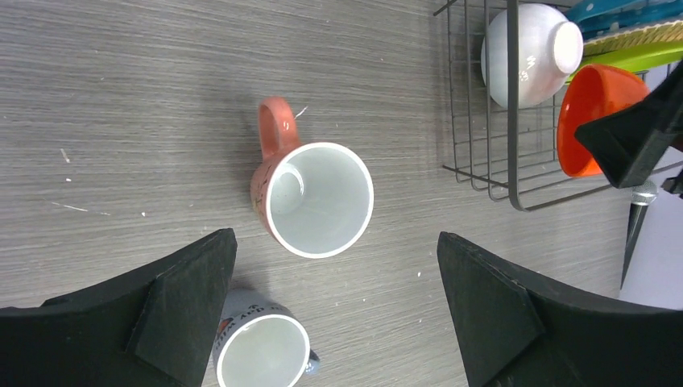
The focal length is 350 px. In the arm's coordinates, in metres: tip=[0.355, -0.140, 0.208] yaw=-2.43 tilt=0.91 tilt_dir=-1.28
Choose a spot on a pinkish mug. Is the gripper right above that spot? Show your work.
Pinkish mug: at (314, 197)
Where the gripper would land: (271, 213)
Offset right in the picture ≈ 0.064 m
Offset up in the picture ≈ 0.003 m
Picture right, in the arm's axes = (cos(yaw), sin(yaw)) = (cos(-2.43), sin(-2.43)) = (-0.757, -0.653)
Picture up, in the arm's axes = (-sin(yaw), cos(yaw)) = (0.653, -0.757)
Move = offset right × picture right + offset up × picture up = 0.064 × (-0.757, -0.653) + 0.003 × (0.653, -0.757) = (-0.046, -0.044) m
Goal = tip + move = (0.355, -0.140) + (-0.046, -0.044) = (0.309, -0.184) m
Length of the move = √((-0.046)² + (-0.044)²) = 0.064 m
Lined up (within 0.02 m)? 0.064 ≥ 0.02, so no
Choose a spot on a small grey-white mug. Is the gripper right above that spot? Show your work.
Small grey-white mug: at (261, 351)
Where the gripper would land: (271, 213)
Offset right in the picture ≈ 0.001 m
Offset up in the picture ≈ -0.111 m
Picture right, in the arm's axes = (cos(yaw), sin(yaw)) = (cos(-2.43), sin(-2.43)) = (-0.757, -0.653)
Picture up, in the arm's axes = (-sin(yaw), cos(yaw)) = (0.653, -0.757)
Move = offset right × picture right + offset up × picture up = 0.001 × (-0.757, -0.653) + (-0.111) × (0.653, -0.757) = (-0.073, 0.083) m
Goal = tip + move = (0.355, -0.140) + (-0.073, 0.083) = (0.282, -0.057) m
Length of the move = √((-0.073)² + 0.083²) = 0.111 m
Lined up (within 0.02 m)? 0.111 ≥ 0.02, so no
